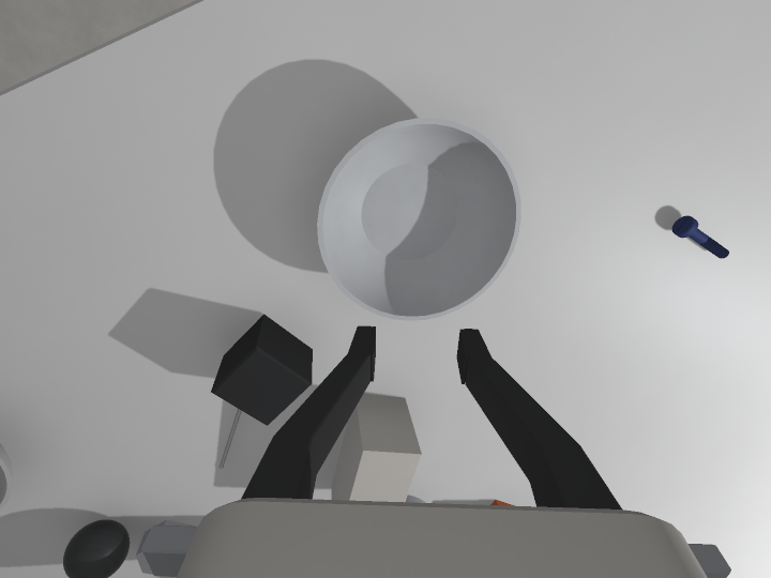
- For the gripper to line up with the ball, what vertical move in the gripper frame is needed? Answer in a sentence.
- Relative to where the jaws point in the wrist view, the ball is 0.222 m down.
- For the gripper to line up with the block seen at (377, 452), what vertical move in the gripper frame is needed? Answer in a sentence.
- Relative to where the jaws point in the wrist view, the block seen at (377, 452) is 0.131 m down.
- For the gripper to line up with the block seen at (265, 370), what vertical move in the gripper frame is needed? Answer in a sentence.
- Relative to where the jaws point in the wrist view, the block seen at (265, 370) is 0.071 m down.
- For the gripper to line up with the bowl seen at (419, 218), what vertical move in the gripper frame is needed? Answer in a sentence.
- Relative to where the jaws point in the wrist view, the bowl seen at (419, 218) is 0.004 m up.
